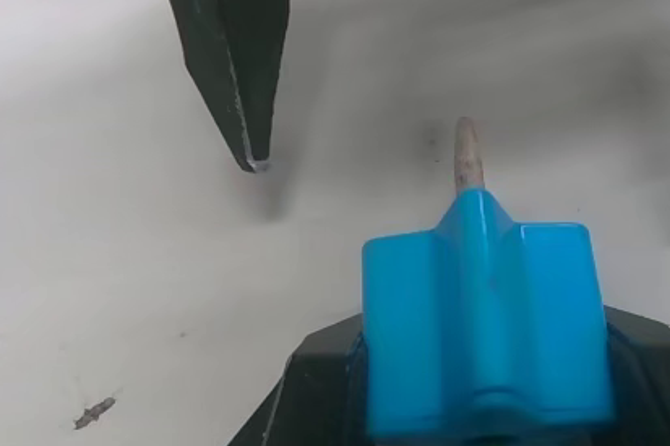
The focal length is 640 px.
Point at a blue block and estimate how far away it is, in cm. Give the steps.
Pixel: (484, 320)
Edge pixels: (479, 188), (491, 436)
Span in pixels = sqrt((491 - 479)^2 + (436 - 188)^2) = 248 px
True span: about 3.1 cm
Depth = focal length * true span / span in pixels = 640 * 3.1 / 248 = 8.0 cm
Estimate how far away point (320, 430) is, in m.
0.066
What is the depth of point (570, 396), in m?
0.074
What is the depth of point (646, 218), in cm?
11.1
